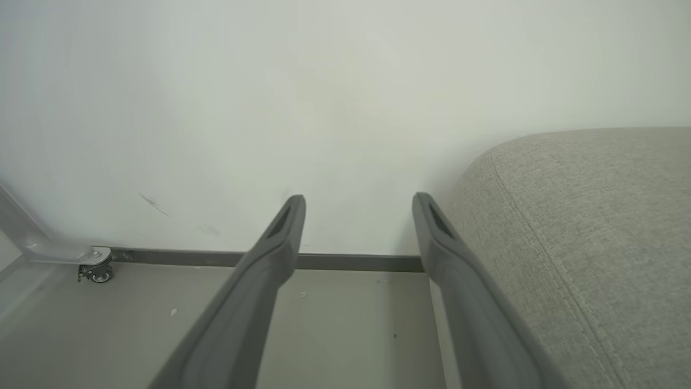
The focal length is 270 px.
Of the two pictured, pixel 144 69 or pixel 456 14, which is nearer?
pixel 456 14

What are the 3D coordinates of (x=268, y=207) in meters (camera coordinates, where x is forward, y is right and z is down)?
(0.462, -0.131, 0.022)

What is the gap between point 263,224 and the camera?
0.490 metres

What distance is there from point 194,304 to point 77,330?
22.1 cm

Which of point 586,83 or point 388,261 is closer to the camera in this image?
point 586,83

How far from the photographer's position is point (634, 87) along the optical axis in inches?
11.05

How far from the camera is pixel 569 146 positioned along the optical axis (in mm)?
231

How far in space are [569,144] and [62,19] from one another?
1.889 ft

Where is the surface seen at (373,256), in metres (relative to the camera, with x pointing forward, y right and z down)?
(0.512, 0.054, 0.118)

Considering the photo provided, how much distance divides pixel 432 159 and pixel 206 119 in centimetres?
31.8

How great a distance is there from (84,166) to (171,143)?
19.5cm

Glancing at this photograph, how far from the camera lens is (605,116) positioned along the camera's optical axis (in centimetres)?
30.4

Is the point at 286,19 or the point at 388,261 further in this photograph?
the point at 388,261

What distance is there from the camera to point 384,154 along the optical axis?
1.230ft

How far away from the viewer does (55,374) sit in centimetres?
42.0

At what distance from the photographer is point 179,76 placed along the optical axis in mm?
336

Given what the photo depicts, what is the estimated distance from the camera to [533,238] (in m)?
0.179

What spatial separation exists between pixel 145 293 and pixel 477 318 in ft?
2.197

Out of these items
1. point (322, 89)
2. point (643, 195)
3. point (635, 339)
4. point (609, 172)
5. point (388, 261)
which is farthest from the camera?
point (388, 261)

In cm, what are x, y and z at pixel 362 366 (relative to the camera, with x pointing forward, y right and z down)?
(41.2, 2.6, 26.3)

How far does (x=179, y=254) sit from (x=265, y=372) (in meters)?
0.315

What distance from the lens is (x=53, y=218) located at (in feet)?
1.783

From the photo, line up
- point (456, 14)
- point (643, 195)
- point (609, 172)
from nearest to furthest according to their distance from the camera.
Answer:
point (643, 195)
point (609, 172)
point (456, 14)
